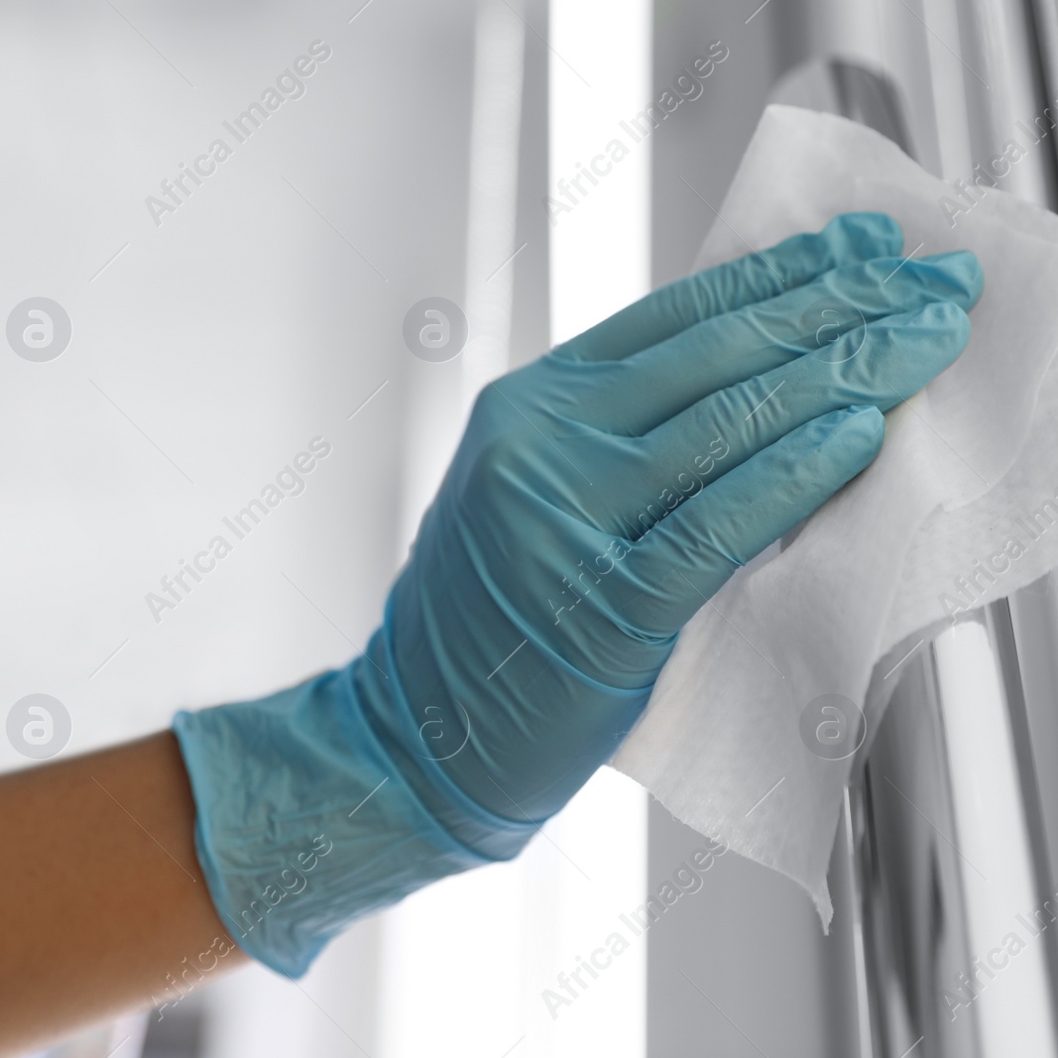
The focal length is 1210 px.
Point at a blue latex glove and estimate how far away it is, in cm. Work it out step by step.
Location: (562, 576)
Edge pixels: (226, 912), (898, 240)
Size in the image = sqrt((898 - 226)^2 + (912 - 240)^2) = 950 px
Real size: about 24.8 cm
Depth = focal length * real size / size in the image = 1210 * 24.8 / 950 = 31.6 cm
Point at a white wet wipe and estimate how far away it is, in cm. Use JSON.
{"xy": [930, 487], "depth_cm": 25.5}
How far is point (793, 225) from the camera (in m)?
0.31
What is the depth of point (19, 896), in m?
0.31
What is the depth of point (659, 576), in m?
0.29
